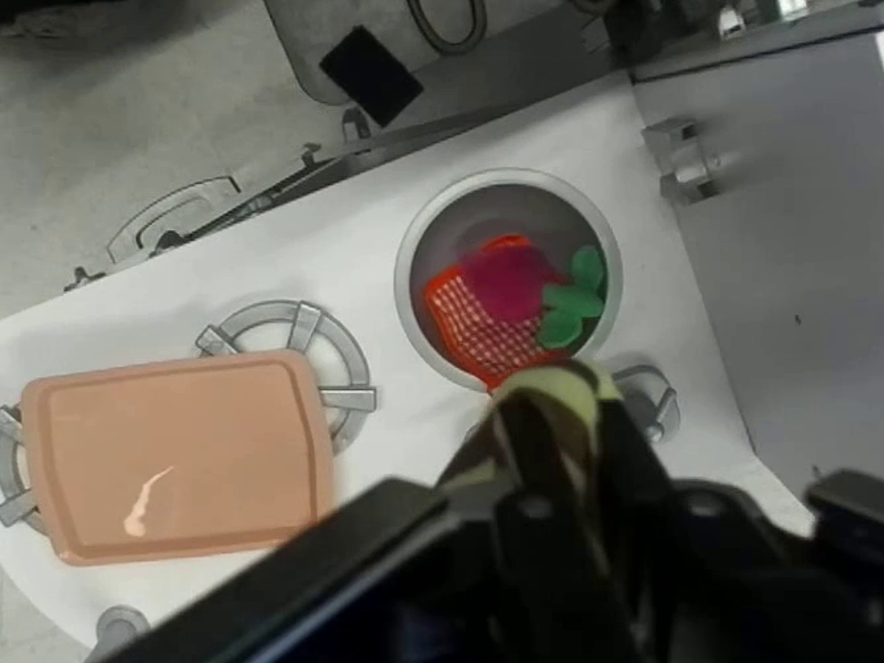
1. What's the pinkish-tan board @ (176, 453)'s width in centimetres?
Something like 15.4 centimetres.
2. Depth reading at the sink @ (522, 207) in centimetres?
It's 69.7 centimetres away.
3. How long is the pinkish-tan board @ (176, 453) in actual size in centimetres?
About 23.5 centimetres.
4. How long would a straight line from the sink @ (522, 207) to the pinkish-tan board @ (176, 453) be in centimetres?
Roughly 31.3 centimetres.
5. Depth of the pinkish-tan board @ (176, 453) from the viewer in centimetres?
The pinkish-tan board @ (176, 453) sits about 72.5 centimetres away.
